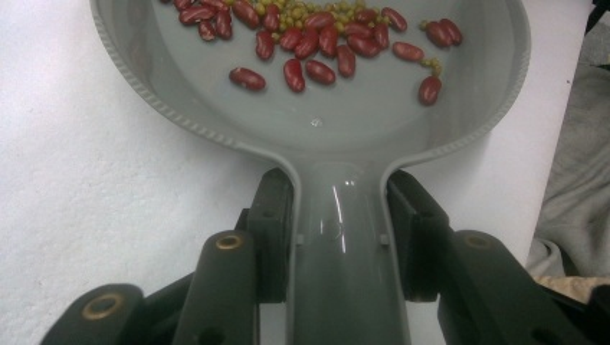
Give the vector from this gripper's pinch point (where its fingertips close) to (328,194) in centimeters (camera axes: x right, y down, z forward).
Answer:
(-0.3, -0.1, -2.5)

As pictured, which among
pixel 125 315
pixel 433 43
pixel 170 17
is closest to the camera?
pixel 125 315

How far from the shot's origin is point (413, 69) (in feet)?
0.491

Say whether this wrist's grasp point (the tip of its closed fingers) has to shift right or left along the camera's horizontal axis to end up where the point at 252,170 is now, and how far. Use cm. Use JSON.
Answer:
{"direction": "left", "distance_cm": 2.8}

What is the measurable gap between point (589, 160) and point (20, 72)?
0.388m

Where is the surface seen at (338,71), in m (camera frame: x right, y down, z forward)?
(0.015, -0.046, 0.142)

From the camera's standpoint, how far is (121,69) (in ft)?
0.300

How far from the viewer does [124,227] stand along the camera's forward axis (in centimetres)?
10.9

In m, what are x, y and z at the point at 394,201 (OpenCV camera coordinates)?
(0.024, 0.008, 0.084)

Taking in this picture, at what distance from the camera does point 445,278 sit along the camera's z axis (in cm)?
6.8

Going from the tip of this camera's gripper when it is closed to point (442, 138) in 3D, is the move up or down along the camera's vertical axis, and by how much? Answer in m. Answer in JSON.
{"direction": "up", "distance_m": 0.019}

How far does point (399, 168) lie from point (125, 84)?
115mm

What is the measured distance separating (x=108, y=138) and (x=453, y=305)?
0.419 feet

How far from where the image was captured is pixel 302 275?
7.8 centimetres

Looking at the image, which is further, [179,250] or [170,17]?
[170,17]

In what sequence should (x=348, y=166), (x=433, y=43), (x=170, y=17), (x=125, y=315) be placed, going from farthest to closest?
(x=433, y=43)
(x=170, y=17)
(x=348, y=166)
(x=125, y=315)

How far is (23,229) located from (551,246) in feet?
1.057

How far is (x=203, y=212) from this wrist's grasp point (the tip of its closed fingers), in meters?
0.047

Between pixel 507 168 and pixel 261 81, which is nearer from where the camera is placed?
pixel 261 81

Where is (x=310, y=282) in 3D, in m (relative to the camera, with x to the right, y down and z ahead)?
(0.001, 0.027, 0.077)

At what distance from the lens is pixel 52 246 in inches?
4.08

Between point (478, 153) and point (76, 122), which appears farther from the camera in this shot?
point (478, 153)

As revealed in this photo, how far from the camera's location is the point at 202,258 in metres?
0.064

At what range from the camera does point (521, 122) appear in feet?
0.527

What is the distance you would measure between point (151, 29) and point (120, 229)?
8.2 centimetres

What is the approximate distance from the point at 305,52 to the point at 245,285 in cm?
11.3

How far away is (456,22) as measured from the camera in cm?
16.3
